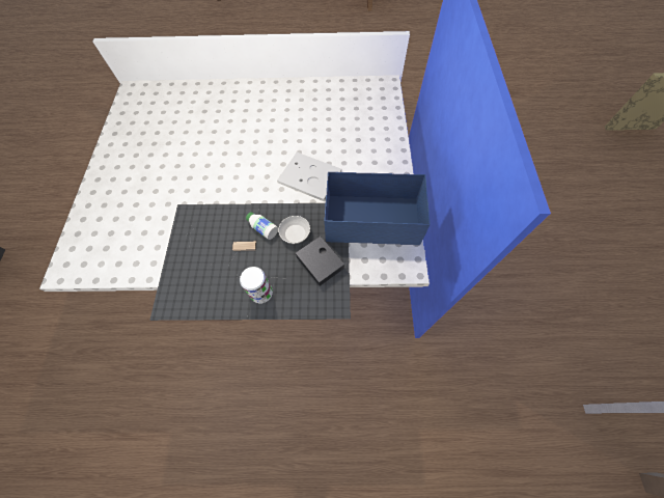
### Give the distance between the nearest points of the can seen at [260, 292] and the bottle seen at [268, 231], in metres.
0.13 metres

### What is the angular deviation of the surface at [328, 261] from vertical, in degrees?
90°

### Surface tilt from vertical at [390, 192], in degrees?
1°

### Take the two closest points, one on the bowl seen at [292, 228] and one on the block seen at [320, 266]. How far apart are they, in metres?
0.02 metres

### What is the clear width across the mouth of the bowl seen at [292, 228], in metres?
0.09 metres

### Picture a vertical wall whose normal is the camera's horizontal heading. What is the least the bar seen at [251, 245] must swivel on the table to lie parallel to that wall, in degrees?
1°

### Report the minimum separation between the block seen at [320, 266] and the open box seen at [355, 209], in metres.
0.01 metres

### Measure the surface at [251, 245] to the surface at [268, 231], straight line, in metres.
0.07 metres

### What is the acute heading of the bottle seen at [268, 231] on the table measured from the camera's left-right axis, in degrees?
38°

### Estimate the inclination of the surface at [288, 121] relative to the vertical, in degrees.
90°

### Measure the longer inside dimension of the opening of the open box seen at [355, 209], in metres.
0.29 metres

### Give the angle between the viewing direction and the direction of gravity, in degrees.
26°

